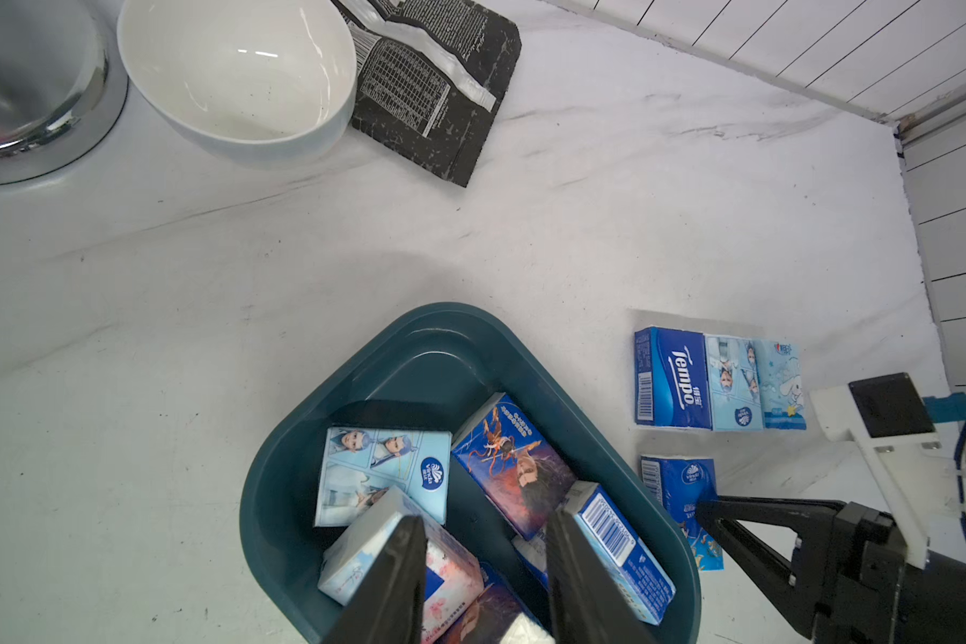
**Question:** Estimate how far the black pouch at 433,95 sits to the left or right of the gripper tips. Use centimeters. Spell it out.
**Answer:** left by three centimetres

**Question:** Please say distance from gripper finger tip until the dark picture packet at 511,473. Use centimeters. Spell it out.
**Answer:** fourteen centimetres

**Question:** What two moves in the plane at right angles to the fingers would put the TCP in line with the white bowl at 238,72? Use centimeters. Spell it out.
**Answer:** left by sixteen centimetres; up by twelve centimetres

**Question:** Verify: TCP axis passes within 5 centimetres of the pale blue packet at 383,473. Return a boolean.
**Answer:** false

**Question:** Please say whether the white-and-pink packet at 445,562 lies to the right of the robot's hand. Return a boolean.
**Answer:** false

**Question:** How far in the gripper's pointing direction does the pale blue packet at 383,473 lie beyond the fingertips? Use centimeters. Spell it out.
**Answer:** nine centimetres

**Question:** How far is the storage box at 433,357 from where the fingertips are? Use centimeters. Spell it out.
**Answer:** seventeen centimetres

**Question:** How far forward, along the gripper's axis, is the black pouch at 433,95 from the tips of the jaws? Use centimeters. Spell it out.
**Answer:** twenty-six centimetres

